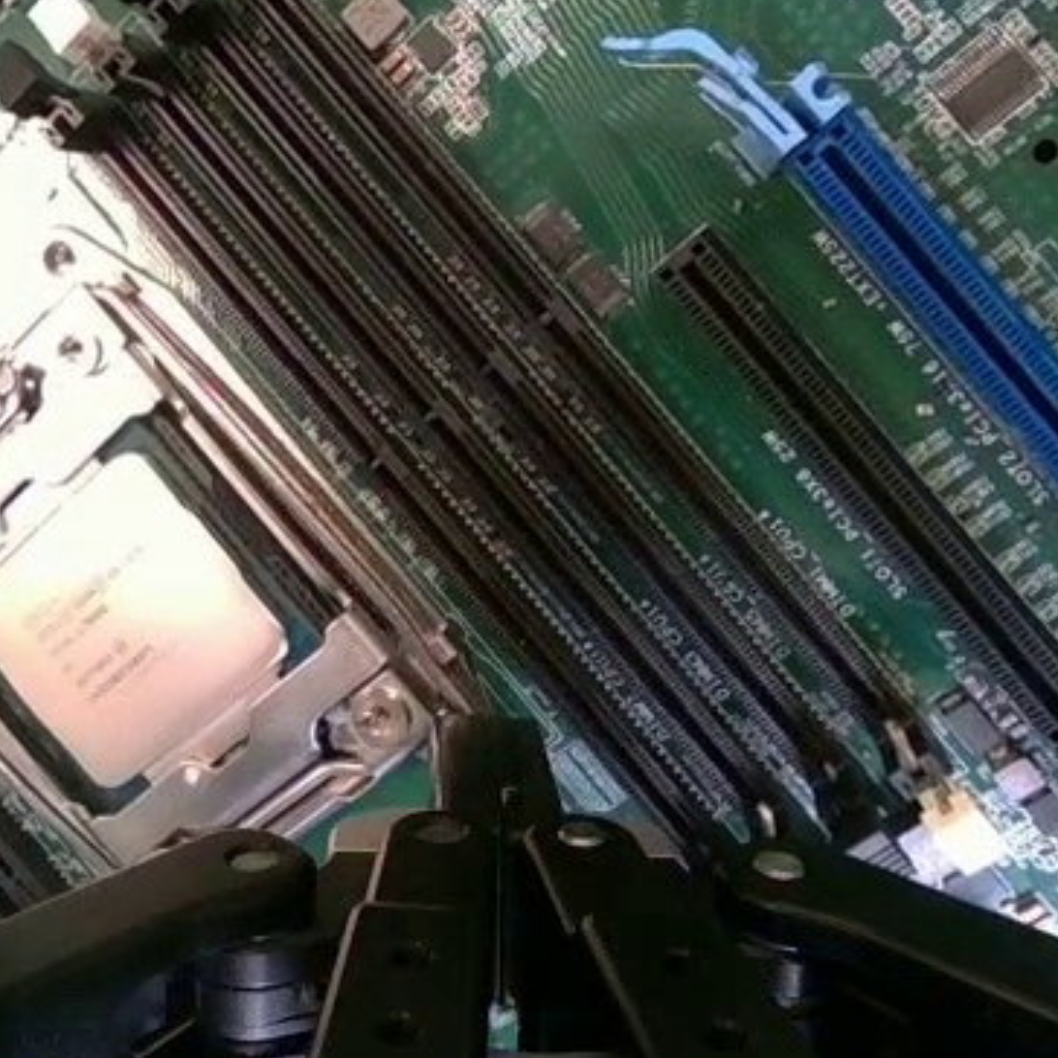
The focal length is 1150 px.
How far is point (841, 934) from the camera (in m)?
0.09
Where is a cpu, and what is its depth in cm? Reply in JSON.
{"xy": [120, 611], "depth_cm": 16.9}
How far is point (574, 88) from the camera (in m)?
0.15
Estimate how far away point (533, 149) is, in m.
0.15
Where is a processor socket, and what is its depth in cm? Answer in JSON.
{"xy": [82, 405], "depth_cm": 16.5}
